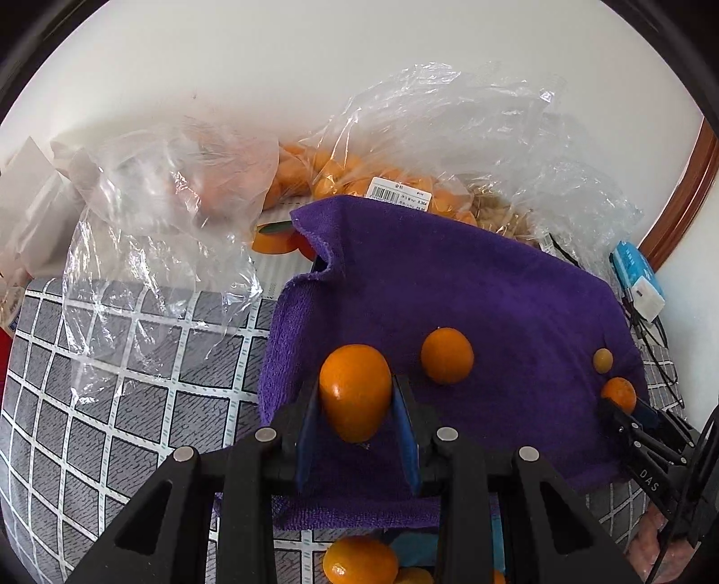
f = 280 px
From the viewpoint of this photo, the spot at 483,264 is 21.9 centimetres away.
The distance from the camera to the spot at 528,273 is 22.3 centimetres.
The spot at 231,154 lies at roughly 18.3 centimetres from the camera.
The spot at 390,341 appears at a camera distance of 17.1 centimetres.
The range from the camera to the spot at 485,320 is 19.5 centimetres.
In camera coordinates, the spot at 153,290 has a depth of 15.0 centimetres.
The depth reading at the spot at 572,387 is 17.1 centimetres.
